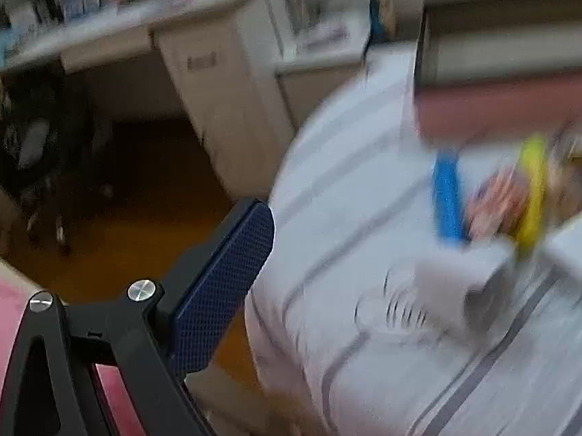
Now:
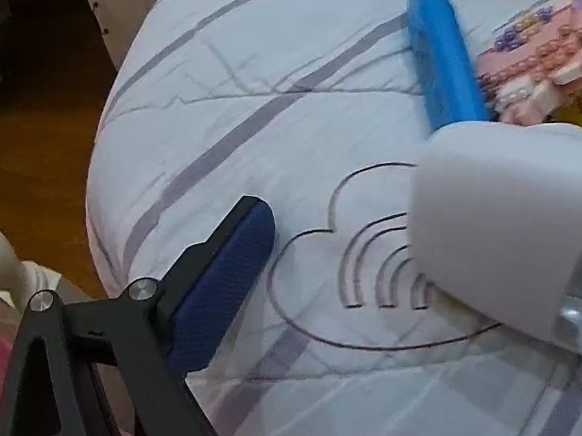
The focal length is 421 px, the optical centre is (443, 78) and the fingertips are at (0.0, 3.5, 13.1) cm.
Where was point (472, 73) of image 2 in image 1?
[460, 213]
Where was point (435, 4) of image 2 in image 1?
[440, 174]
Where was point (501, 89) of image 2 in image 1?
[473, 221]
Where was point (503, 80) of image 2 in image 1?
[474, 215]
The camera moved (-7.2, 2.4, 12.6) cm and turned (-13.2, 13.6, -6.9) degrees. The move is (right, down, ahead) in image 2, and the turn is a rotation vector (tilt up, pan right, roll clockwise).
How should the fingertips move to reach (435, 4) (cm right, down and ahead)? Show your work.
Match in image 1: (440, 174)
Lens distortion: small
With the camera's turn undone = (440, 174) rotated by (13.2, -13.6, 6.9) degrees = (333, 69)
Parallax in x = 333 - 435 = -102 px
Pixels from centre = 333 - 443 = -110 px
Depth = (focal length × move right - pixels from centre × move ahead) / parallax = (421 × (-7.2) - (-110) × 12.6) / (-102) = (-3031.2 - (-1386)) / (-102) = -1645.2 / (-102) = 16.1 cm
Right of the camera = (x - centre x) × depth / focal length = (435 - 443) × 16.1 / 421 = -0.3 cm
Down from the camera = (y - centre y) × depth / focal length = (4 - 78) × 16.1 / 421 = -2.8 cm
From the fingertips = (right, down, depth) - fingertips = (-0.3, -2.8, 16.1) - (0.0, 3.5, 13.1) = (-0.3, -6.3, 3.0) cm
If I closed now, would that point be between the fingertips? no
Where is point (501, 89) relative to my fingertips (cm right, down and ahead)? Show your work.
Match in image 1: (473, 221)
Lens distortion: small
With the camera's turn undone = (473, 221) rotated by (13.2, -13.6, 6.9) degrees = (362, 117)
Parallax in x = 362 - 501 = -139 px
Pixels from centre = 362 - 443 = -81 px
Depth = (focal length × move right - pixels from centre × move ahead) / parallax = (421 × (-7.2) - (-81) × 12.6) / (-139) = (-3031.2 - (-1020.6)) / (-139) = -2010.6 / (-139) = 14.5 cm
Right of the camera = (x - centre x) × depth / focal length = (501 - 443) × 14.5 / 421 = 2.0 cm
Down from the camera = (y - centre y) × depth / focal length = (89 - 78) × 14.5 / 421 = 0.4 cm
From the fingertips = (right, down, depth) - fingertips = (2.0, 0.4, 14.5) - (0.0, 3.5, 13.1) = (2.0, -3.1, 1.4) cm
If I closed now, would that point be between the fingertips? no
